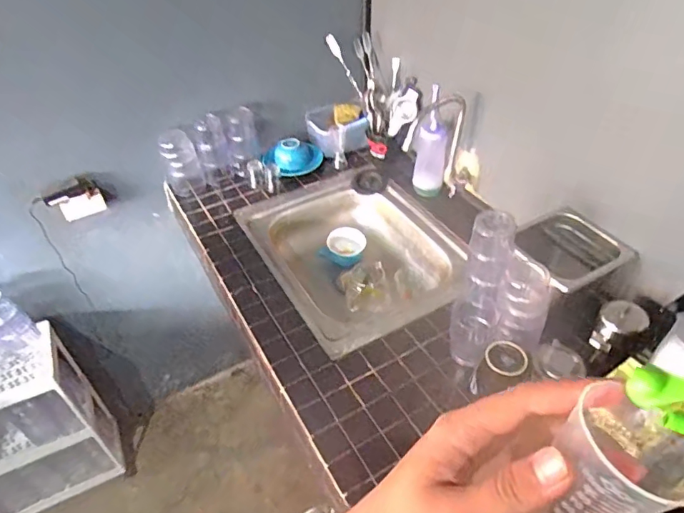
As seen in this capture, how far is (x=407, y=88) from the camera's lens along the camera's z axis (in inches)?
48.95

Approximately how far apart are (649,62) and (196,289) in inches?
54.78

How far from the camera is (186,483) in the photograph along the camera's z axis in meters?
1.656

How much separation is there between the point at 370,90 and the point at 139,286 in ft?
2.910

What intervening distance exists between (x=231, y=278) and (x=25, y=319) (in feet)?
2.120

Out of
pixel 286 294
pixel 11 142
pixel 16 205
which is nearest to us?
pixel 286 294

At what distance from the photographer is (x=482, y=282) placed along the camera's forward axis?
873 millimetres

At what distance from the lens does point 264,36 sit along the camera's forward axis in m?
1.406

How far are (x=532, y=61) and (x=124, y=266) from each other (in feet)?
3.884

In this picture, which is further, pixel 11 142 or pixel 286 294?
pixel 11 142

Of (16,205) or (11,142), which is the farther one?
(16,205)

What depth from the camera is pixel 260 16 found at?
4.528ft

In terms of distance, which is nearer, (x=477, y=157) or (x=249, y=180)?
(x=477, y=157)

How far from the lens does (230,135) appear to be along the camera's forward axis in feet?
4.158

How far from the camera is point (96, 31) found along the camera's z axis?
3.450ft

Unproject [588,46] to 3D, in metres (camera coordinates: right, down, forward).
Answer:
(0.534, -0.455, 1.056)

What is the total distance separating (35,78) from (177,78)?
340 mm

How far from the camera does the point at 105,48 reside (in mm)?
1096

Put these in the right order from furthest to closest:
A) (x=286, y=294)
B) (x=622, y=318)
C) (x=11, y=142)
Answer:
(x=11, y=142) → (x=286, y=294) → (x=622, y=318)

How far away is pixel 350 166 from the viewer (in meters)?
1.352

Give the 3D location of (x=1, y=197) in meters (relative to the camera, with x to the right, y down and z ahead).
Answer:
(-0.839, -0.145, 1.200)

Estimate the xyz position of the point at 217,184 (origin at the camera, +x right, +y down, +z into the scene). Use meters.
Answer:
(-0.339, -0.196, 1.326)

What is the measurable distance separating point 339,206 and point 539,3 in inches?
25.77
